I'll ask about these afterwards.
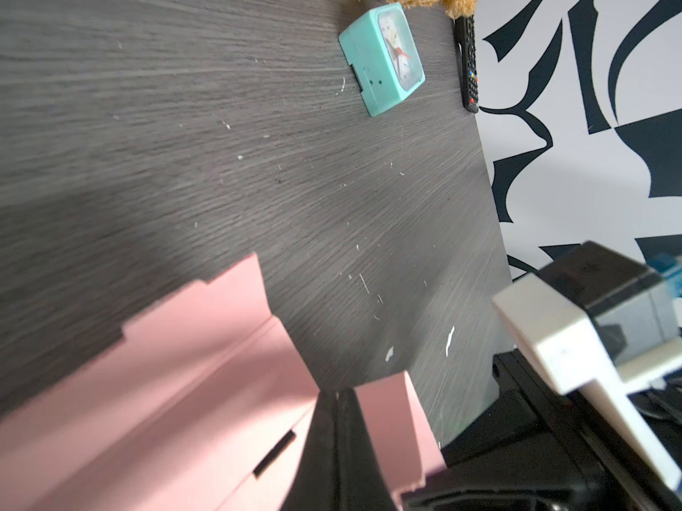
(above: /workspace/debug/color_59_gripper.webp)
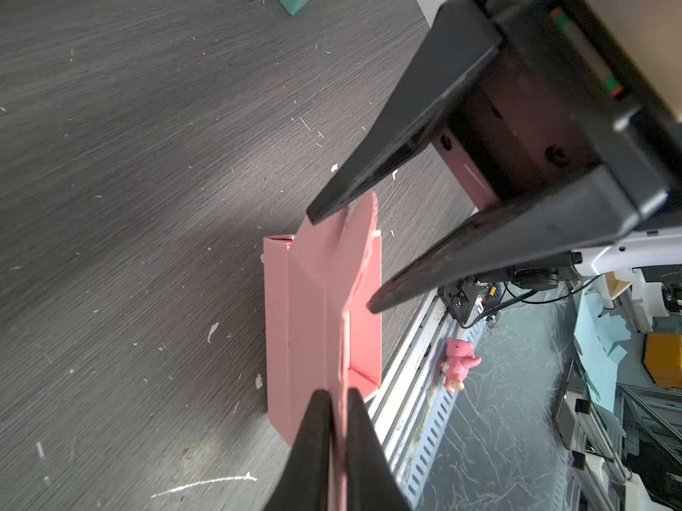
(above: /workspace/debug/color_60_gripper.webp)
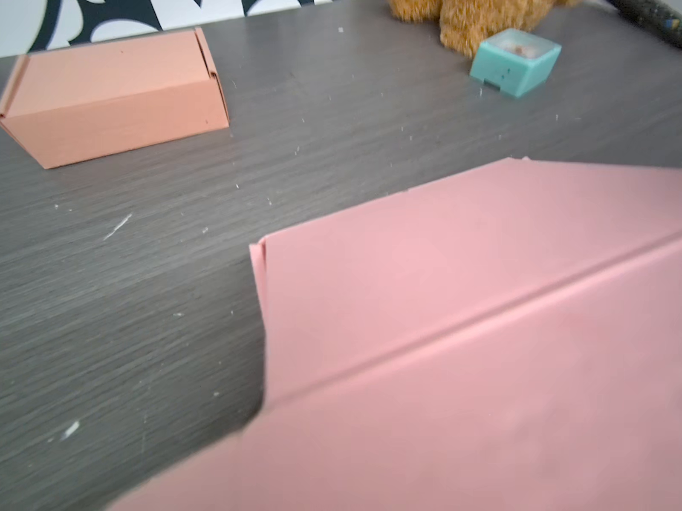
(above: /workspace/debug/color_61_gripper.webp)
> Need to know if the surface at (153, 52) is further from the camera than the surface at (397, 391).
Yes
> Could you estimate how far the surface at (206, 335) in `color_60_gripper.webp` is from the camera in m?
Roughly 0.238 m
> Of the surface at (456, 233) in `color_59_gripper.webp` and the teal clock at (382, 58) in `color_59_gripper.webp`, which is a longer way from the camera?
The surface at (456, 233) in `color_59_gripper.webp`
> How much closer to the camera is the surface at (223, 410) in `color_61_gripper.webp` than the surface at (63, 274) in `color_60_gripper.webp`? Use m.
0.052 m
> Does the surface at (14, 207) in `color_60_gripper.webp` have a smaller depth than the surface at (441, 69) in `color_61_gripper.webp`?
Yes
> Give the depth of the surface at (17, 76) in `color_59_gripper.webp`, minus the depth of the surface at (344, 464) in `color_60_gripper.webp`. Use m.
0.021 m
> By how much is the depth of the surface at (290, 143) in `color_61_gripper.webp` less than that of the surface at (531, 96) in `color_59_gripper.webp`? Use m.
0.205 m
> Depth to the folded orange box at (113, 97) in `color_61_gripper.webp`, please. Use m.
Roughly 0.208 m
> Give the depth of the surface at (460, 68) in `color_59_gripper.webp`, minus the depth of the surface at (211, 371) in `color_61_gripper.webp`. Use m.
0.265 m
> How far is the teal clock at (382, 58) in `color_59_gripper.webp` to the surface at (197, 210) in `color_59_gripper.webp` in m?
Roughly 0.163 m
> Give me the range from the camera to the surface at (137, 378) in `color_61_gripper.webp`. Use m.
Roughly 0.144 m
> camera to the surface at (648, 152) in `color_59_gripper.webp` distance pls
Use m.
Roughly 0.404 m
